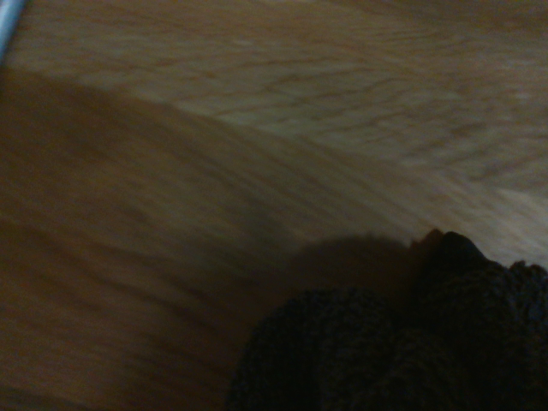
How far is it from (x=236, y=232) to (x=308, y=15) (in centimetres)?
8.1

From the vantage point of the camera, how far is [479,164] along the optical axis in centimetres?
18.1

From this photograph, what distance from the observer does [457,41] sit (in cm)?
18.6

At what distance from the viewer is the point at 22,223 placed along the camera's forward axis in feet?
0.569

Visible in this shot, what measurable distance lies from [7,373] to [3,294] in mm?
25

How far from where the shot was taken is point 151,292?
0.566 ft

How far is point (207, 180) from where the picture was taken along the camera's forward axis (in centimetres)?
17.7

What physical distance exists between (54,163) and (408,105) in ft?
0.403

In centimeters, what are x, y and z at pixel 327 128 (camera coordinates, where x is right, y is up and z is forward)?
(1.8, 2.5, 18.0)

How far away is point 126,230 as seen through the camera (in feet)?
0.572

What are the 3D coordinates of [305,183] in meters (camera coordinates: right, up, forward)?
(0.010, 0.006, 0.178)

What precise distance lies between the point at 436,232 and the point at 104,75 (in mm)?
126

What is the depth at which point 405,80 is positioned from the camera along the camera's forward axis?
184 millimetres

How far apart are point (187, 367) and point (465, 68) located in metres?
0.140

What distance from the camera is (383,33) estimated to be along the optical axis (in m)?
0.186

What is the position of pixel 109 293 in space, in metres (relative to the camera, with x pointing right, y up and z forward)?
(-0.055, -0.031, 0.172)

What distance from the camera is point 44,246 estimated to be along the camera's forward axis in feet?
0.567

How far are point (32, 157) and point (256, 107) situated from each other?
0.077 m
